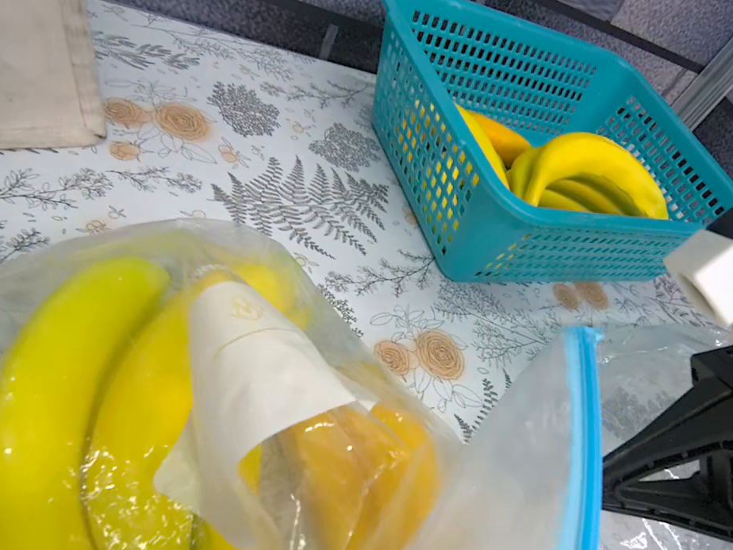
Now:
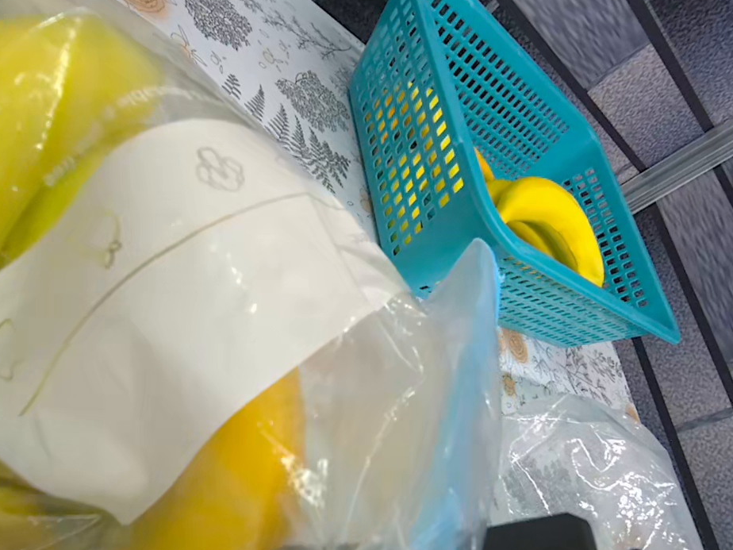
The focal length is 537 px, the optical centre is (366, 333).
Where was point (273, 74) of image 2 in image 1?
[305, 141]
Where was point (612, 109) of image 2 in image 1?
[644, 27]
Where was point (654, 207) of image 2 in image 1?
[726, 102]
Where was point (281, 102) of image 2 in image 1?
[317, 162]
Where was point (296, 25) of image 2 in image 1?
[315, 89]
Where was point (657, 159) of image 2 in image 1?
[712, 53]
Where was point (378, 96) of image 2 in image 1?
[396, 121]
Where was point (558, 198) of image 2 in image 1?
[593, 146]
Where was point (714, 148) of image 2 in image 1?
out of view
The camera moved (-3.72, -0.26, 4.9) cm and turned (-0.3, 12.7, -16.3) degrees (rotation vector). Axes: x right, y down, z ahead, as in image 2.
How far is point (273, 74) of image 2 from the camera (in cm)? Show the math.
Same point in image 1: (305, 141)
Lens distortion: small, but non-square pixels can throw off triangulation
Depth by eye ≈ 38.4 cm
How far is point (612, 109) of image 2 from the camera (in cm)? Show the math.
Same point in image 1: (644, 27)
Lens distortion: small, but non-square pixels can throw off triangulation
Depth by eye ≈ 69.2 cm
